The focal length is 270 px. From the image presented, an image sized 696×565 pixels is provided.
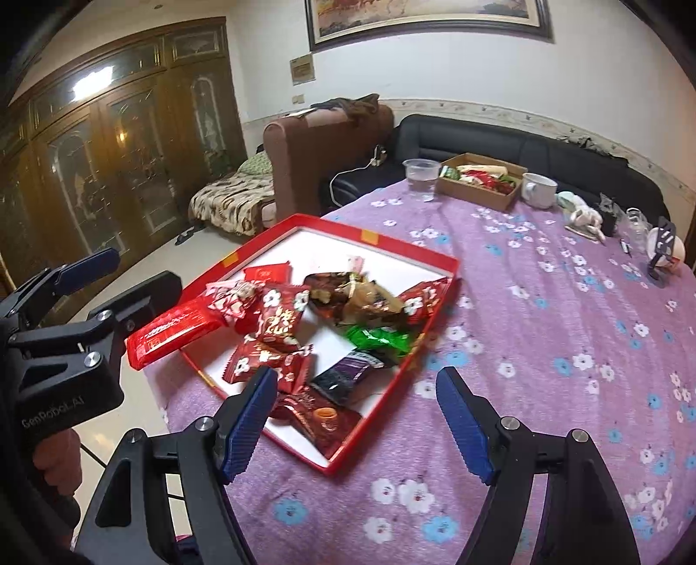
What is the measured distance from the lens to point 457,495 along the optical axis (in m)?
0.138

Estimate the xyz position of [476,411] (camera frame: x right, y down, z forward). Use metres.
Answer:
(0.041, 0.037, 0.078)

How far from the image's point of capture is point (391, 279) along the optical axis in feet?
1.017

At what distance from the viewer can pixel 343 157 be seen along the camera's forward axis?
141.6 centimetres

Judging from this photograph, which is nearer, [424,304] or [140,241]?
[424,304]

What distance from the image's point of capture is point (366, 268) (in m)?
0.328

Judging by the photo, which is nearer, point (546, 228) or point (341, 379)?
point (341, 379)

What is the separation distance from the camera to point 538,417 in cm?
17.1

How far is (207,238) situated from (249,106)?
1.739 meters

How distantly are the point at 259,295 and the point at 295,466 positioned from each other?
16.2cm

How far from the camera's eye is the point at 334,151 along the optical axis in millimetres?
1348

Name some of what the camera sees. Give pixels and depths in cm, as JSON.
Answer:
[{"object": "dark brown packet", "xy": [322, 420], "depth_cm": 17.9}, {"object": "plastic cup", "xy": [420, 174], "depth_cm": 46.6}, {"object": "white mug", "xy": [540, 191], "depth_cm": 43.6}]

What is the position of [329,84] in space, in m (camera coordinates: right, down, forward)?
(-0.212, -1.833, 1.723)

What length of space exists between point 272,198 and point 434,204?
1407 millimetres

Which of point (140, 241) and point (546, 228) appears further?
point (140, 241)

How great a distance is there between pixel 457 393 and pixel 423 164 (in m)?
0.513

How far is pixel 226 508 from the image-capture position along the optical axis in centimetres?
4.3

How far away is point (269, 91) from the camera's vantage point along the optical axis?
2099 millimetres
